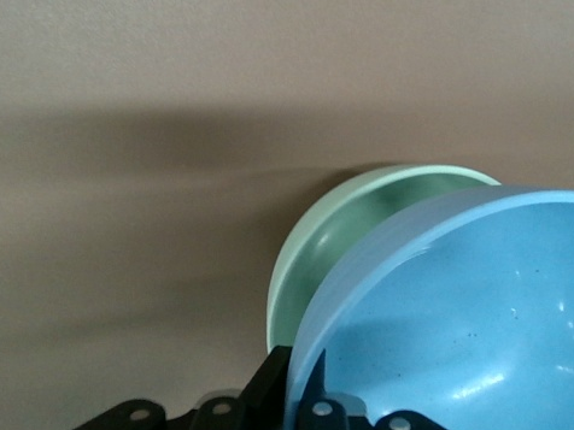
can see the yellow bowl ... no
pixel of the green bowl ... <337, 235>
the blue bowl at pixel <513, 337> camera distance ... 16.6cm
